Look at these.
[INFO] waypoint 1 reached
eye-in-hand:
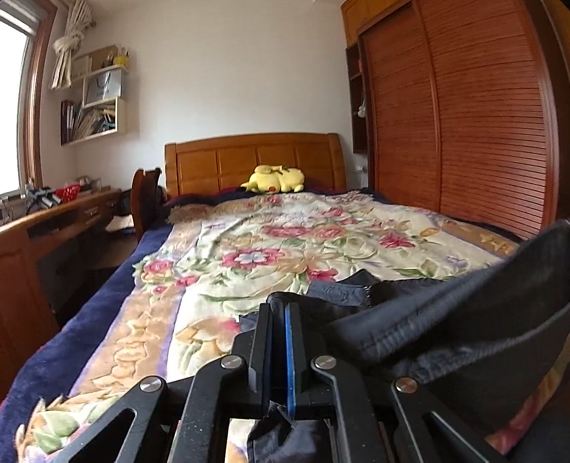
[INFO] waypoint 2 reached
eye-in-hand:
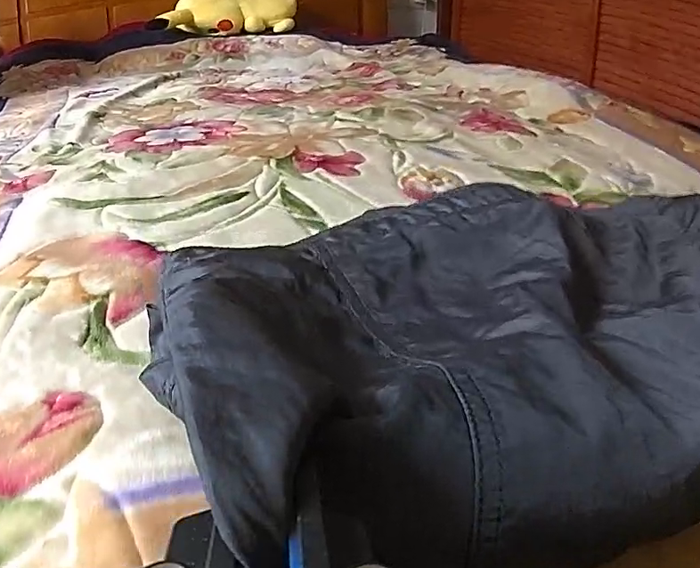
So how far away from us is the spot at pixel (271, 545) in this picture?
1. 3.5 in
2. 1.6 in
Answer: 1.
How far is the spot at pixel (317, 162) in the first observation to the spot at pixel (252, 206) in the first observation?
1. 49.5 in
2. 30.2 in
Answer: 2.
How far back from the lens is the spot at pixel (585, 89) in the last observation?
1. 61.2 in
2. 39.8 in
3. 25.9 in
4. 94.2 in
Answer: 2.
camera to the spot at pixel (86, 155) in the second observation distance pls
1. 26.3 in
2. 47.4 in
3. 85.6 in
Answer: 1.
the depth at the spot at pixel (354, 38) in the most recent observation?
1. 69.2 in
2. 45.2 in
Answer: 1.
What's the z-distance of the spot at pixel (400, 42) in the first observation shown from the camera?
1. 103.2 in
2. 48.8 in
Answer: 2.
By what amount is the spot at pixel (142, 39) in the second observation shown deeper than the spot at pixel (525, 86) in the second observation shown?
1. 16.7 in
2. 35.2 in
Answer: 1.
